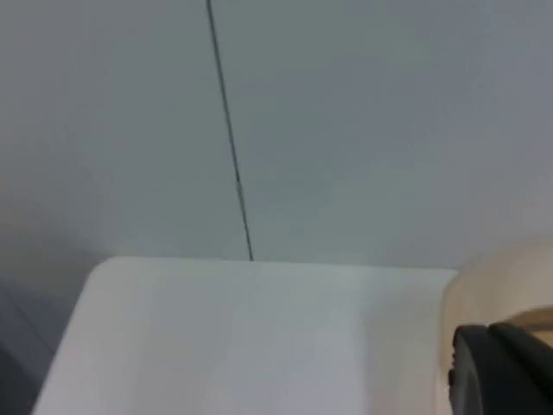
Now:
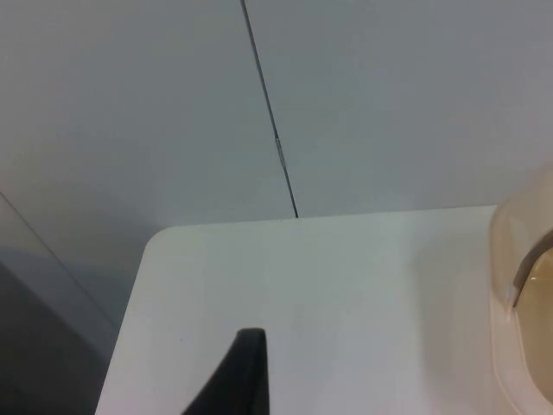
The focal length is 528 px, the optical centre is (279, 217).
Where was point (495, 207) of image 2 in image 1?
[448, 265]
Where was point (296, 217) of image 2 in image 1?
[251, 259]
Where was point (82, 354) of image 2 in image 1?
[11, 378]
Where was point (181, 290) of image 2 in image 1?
[120, 328]
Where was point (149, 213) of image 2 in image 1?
[95, 243]
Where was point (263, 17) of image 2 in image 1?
[231, 62]
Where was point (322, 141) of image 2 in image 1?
[282, 187]
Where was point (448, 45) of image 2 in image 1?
[413, 108]
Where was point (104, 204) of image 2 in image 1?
[46, 229]
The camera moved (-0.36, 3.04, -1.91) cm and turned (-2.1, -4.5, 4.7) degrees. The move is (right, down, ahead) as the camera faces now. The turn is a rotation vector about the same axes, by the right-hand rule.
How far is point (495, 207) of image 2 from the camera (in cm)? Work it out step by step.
Match in image 1: (448, 265)
Lens distortion: small
Without the rotation = (448, 265) rotated by (2.1, 4.5, -4.7) degrees = (497, 231)
Shift in y = 231 - 207 = 24 px
Pixels from centre = 231 - 217 = 14 px
Depth = (focal length * move down - pixels from centre * move ahead) / shift = (528 * 3.04 - 14 * (-1.91)) / 24 = (1605.12 - (-26.74)) / 24 = 1631.86 / 24 = 68.0 cm
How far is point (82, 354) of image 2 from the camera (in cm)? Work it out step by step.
Match in image 1: (11, 378)
Lens distortion: small
Without the rotation = (11, 378) rotated by (2.1, 4.5, -4.7) degrees = (76, 371)
Shift in y = 371 - 354 = 17 px
Pixels from centre = 371 - 217 = 154 px
Depth = (focal length * move down - pixels from centre * move ahead) / shift = (528 * 3.04 - 154 * (-1.91)) / 17 = (1605.12 - (-294.14)) / 17 = 1899.26 / 17 = 111.7 cm
